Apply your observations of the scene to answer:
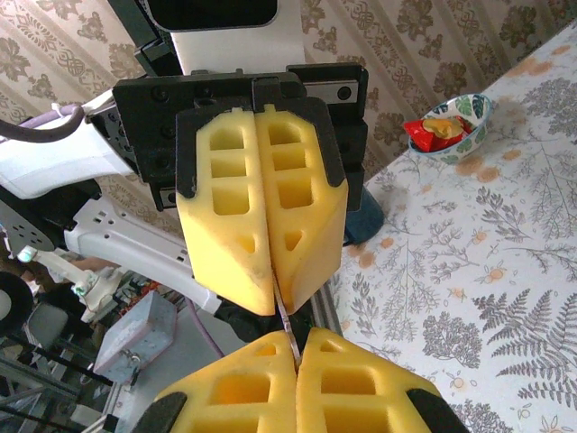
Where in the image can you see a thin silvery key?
(285,321)

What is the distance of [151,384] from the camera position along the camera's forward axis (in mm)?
712

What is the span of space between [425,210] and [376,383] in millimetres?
481

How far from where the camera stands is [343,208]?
105 mm

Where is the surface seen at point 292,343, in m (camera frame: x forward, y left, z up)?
(0.082, 0.000, -0.030)

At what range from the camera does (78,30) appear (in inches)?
22.30

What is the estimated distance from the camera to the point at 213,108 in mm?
119

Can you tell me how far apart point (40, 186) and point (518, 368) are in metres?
0.472

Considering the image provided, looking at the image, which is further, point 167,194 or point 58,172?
point 58,172

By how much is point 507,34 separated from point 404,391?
781 millimetres

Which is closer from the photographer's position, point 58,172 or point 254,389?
point 254,389

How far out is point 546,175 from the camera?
0.411m

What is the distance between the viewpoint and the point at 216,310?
42.3cm

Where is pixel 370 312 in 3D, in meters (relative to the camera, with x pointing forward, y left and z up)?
(0.457, -0.104, -0.125)

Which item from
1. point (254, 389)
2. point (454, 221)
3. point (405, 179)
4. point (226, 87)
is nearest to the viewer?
point (254, 389)

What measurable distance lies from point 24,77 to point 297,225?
0.712 m

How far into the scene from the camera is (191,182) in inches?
4.02

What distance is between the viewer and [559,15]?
2.076 ft
